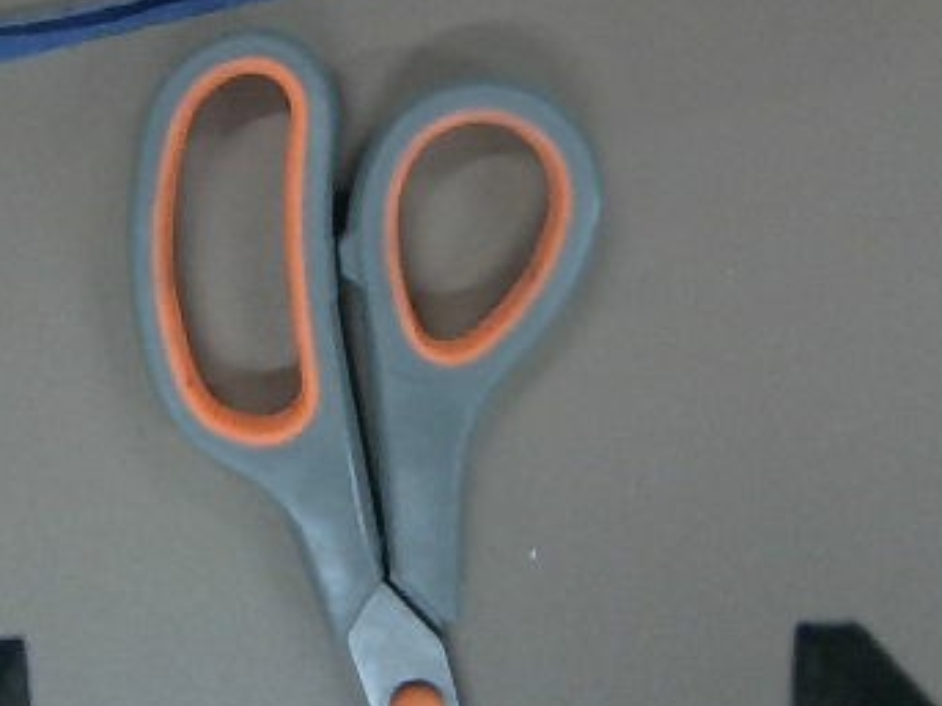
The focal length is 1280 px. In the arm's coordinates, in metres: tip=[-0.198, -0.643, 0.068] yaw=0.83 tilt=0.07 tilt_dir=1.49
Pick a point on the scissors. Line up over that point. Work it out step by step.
Scissors: pixel (421, 429)
Where the gripper would land: (364, 520)
Gap right in the image ~ 0.011 m
Gap up in the image ~ 0.015 m
Image right, in the arm's axes = (cos(yaw), sin(yaw)) = (cos(0.83), sin(0.83)) = (0.675, 0.738)
Image up, in the arm's axes = (-sin(yaw), cos(yaw)) = (-0.738, 0.675)
Move = gap right * image right + gap up * image up = 0.011 * (0.675, 0.738) + 0.015 * (-0.738, 0.675) = (-0.004, 0.018) m
Target = tip + move = (-0.198, -0.643) + (-0.004, 0.018) = (-0.202, -0.625) m
Distance to move = sqrt((-0.004)**2 + 0.018**2) = 0.018 m
Lined up to begin with (within 0.02 m)? 0.018 < 0.02, so yes
